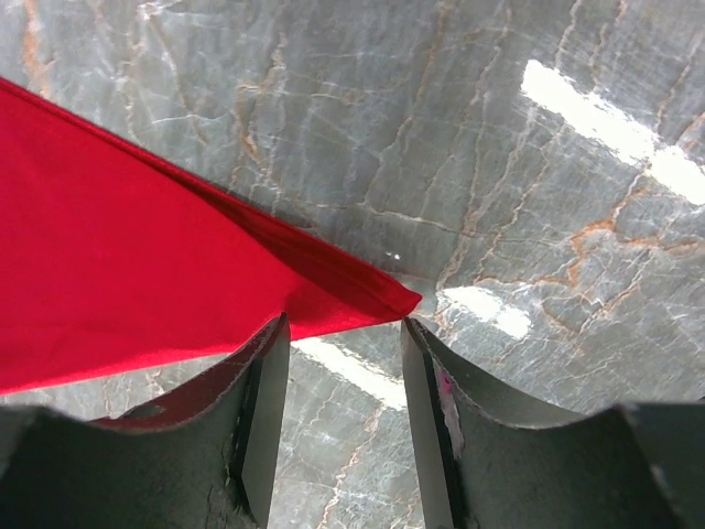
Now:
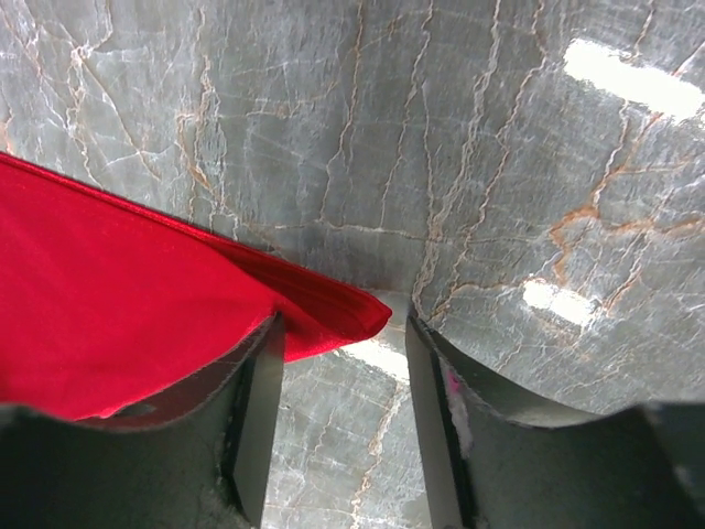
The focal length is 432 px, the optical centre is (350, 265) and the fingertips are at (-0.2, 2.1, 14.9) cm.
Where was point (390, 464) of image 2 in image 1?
[382, 441]
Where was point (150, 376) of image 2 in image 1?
[149, 343]
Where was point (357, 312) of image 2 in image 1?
[382, 293]
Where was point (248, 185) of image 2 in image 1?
[298, 162]
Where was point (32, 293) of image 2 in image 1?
[40, 244]
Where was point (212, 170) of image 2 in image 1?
[263, 143]
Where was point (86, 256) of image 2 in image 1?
[110, 211]
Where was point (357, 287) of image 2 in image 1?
[386, 271]
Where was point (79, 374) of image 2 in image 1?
[74, 333]
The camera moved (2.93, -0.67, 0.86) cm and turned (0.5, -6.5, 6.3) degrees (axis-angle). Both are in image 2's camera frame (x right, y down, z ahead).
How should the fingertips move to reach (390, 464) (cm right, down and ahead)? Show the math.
Same point in image 1: (382, 441)
Lens distortion: small
Corrected for the turn = (382, 441) rotated by (-0.5, 6.5, -6.3) degrees = (452, 441)
Shift in x = 452 - 390 = 62 px
Pixels from centre = 452 - 350 = 102 px
Depth = (focal length * move right - pixels from centre * move ahead) / shift = (432 * 2.93 - 102 * 0.86) / 62 = (1265.76 - 87.72) / 62 = 1178.04 / 62 = 19.0 cm
Right of the camera = (x - centre x) * depth / focal length = (390 - 350) * 19.0 / 432 = 1.8 cm
Down from the camera = (y - centre y) * depth / focal length = (464 - 265) * 19.0 / 432 = 8.8 cm
From the fingertips = (right, down, depth) - fingertips = (1.8, 8.8, 19.0) - (-0.2, 2.1, 14.9) = (2.0, 6.7, 4.1) cm
Would the fingertips close on that exact spot? no
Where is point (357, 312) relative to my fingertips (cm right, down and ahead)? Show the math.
Same point in image 1: (382, 293)
Lens distortion: small
Corrected for the turn = (382, 293) rotated by (-0.5, 6.5, -6.3) degrees = (435, 291)
Shift in x = 435 - 357 = 78 px
Pixels from centre = 435 - 350 = 85 px
Depth = (focal length * move right - pixels from centre * move ahead) / shift = (432 * 2.93 - 85 * 0.86) / 78 = (1265.76 - 73.1) / 78 = 1192.66 / 78 = 15.3 cm
Right of the camera = (x - centre x) * depth / focal length = (357 - 350) * 15.3 / 432 = 0.2 cm
Down from the camera = (y - centre y) * depth / focal length = (312 - 265) * 15.3 / 432 = 1.7 cm
From the fingertips = (right, down, depth) - fingertips = (0.2, 1.7, 15.3) - (-0.2, 2.1, 14.9) = (0.4, -0.4, 0.4) cm
Would the fingertips close on that exact spot? maybe
